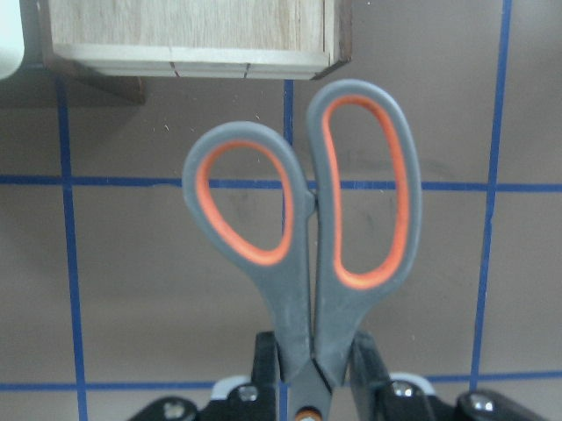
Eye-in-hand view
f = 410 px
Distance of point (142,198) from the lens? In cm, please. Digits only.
45.2
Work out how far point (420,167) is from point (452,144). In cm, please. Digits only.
4.4
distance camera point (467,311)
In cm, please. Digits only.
49.9
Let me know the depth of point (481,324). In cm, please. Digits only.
50.3
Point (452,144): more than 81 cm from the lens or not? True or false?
false
